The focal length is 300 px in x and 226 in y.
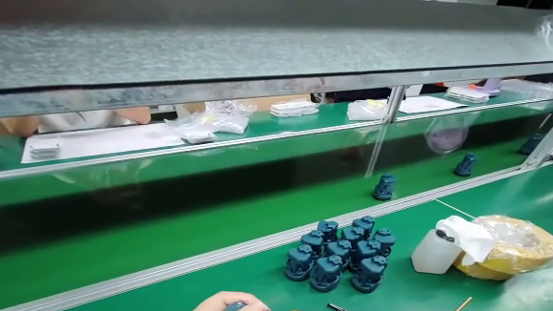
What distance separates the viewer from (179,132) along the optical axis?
1204 millimetres

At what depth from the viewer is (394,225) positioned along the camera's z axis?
62.8 centimetres

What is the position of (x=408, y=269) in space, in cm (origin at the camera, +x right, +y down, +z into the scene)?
(24.6, 27.3, 50.2)

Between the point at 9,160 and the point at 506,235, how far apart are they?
1323 mm

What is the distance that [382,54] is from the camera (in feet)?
1.970

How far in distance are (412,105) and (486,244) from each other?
1.342 metres

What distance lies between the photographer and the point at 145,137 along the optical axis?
1.258 meters

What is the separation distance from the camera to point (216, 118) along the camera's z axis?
130.7cm

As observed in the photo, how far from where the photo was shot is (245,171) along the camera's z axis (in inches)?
56.72

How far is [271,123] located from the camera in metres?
1.493

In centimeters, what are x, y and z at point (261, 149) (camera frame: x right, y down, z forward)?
(-6.6, -2.7, 141.7)

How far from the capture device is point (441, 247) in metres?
0.465

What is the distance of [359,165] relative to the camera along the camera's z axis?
217.5 cm

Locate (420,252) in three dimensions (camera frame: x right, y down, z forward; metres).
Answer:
(0.257, 0.222, 0.491)
